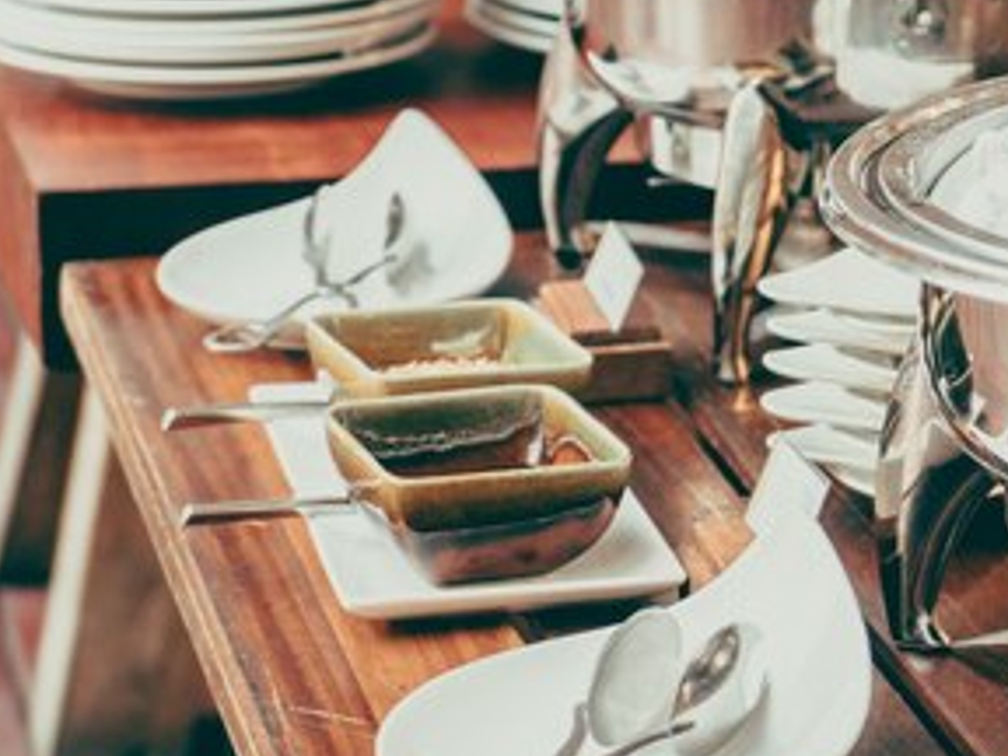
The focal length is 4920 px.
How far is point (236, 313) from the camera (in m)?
2.534
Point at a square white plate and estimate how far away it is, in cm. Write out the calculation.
Pixel: (414, 593)
Opposite edges: (288, 488), (670, 596)
Size in the image = sqrt((670 - 288)^2 + (596 - 488)^2) = 397 px
Physical size ≈ 17.7 cm
Distance = focal length * physical size / size in the image = 4920 * 17.7 / 397 = 219.4 cm
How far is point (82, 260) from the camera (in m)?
2.713
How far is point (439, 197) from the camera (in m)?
2.620
